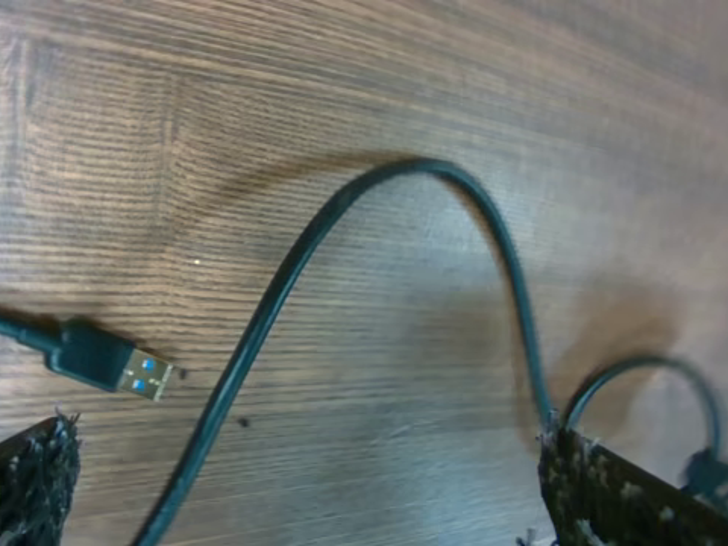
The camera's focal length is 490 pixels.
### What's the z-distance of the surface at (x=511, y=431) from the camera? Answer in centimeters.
Approximately 23.2 centimeters.

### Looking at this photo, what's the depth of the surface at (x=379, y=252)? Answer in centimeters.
Around 17.7 centimeters.

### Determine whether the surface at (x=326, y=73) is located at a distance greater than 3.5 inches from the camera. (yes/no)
yes

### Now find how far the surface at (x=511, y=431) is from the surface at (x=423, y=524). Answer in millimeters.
It comes to 58 millimeters.

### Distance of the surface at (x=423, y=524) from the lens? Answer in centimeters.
21.5 centimeters or so.

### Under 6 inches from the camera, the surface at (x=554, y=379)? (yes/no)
no

